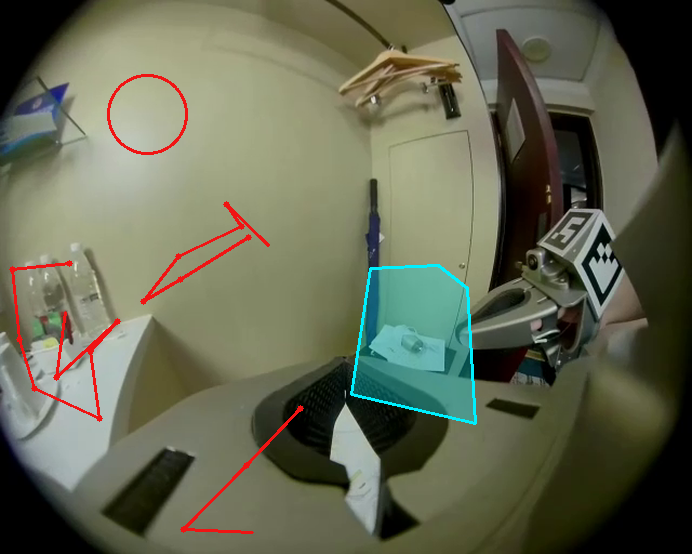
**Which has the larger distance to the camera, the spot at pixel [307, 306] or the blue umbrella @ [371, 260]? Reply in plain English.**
In terms of distance to the camera, between the spot at pixel [307, 306] and the blue umbrella @ [371, 260] the larger belongs to the blue umbrella @ [371, 260].

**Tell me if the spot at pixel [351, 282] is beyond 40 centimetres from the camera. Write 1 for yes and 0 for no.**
1

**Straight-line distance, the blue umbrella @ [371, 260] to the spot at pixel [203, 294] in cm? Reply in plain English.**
Going straight from the blue umbrella @ [371, 260] to the spot at pixel [203, 294] covers 66.2 centimetres.

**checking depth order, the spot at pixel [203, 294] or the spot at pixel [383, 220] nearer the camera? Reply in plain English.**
Of the spot at pixel [203, 294] and the spot at pixel [383, 220], the shallower in depth is the spot at pixel [203, 294].

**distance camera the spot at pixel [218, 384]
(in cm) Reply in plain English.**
The camera's distance to the spot at pixel [218, 384] comes out to 41.0 centimetres.

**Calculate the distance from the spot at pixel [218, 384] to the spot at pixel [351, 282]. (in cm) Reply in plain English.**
The spot at pixel [218, 384] and the spot at pixel [351, 282] sit about 66.9 centimetres from each other.

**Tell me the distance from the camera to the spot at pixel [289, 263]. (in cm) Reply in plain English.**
The camera is separated from the spot at pixel [289, 263] by 53.2 centimetres.

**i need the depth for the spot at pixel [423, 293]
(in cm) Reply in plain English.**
The distance between the lens and the spot at pixel [423, 293] is 70.6 centimetres.

